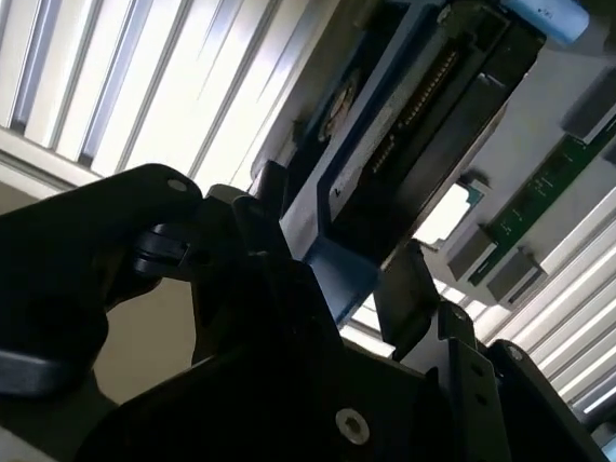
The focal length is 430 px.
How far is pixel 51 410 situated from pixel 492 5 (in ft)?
0.355

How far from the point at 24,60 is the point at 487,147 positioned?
10.63 inches

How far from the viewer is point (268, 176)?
0.142 metres

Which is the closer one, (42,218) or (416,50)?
(42,218)

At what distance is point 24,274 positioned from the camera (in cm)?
6.8

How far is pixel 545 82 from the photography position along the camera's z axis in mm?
233

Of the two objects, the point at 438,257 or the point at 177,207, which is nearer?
the point at 177,207

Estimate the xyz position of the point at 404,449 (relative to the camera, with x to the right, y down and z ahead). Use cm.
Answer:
(1.7, 3.8, 7.2)

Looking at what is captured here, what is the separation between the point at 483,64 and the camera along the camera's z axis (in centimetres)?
9.3

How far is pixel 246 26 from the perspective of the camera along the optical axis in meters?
0.230

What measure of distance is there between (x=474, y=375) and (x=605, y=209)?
251 mm

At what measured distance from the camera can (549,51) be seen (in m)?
0.225

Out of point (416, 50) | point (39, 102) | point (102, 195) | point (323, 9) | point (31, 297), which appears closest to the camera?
point (31, 297)

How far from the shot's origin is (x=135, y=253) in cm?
9.4

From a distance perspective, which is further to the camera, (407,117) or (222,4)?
(222,4)

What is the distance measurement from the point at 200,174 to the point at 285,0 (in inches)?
4.47

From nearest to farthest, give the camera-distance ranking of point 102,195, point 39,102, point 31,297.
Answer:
point 31,297
point 102,195
point 39,102

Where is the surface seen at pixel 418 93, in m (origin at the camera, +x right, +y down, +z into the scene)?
(0.026, -0.032, 0.099)

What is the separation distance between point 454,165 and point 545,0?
0.039m

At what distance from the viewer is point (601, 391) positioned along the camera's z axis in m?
0.364

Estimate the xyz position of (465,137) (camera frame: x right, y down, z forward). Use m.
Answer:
(0.037, -0.022, 0.101)

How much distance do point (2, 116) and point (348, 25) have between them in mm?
211

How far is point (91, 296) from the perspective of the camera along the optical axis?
0.229ft
